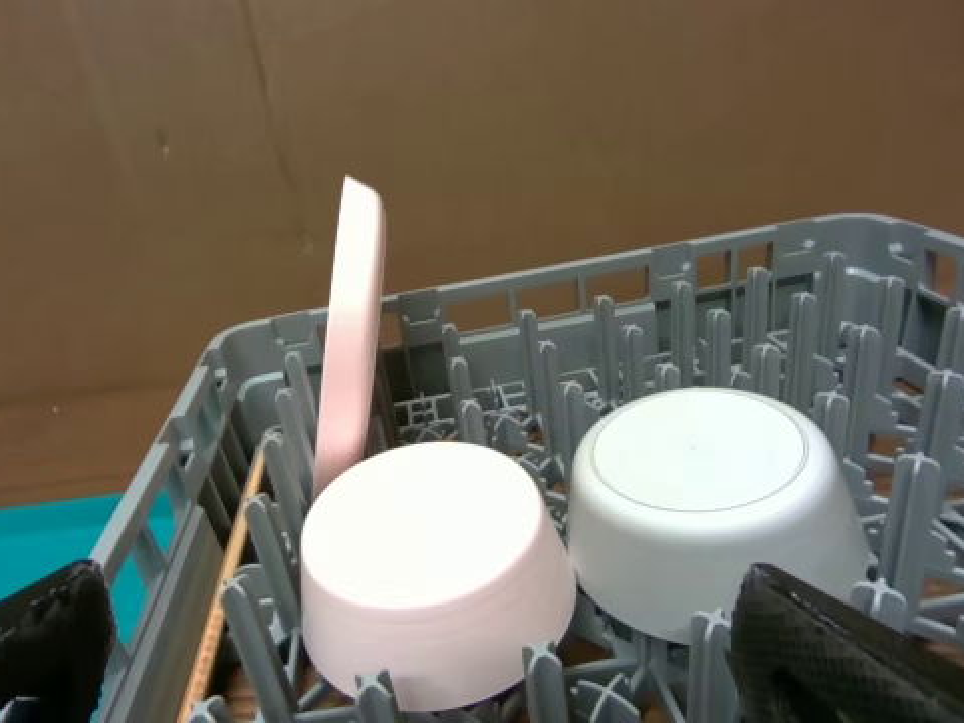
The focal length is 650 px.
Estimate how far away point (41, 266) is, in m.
0.620
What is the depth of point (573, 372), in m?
0.485
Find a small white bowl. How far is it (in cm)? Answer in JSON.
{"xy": [709, 493], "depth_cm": 23.2}
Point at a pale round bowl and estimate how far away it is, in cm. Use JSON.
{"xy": [436, 571], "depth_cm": 23.1}
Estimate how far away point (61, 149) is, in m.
0.571
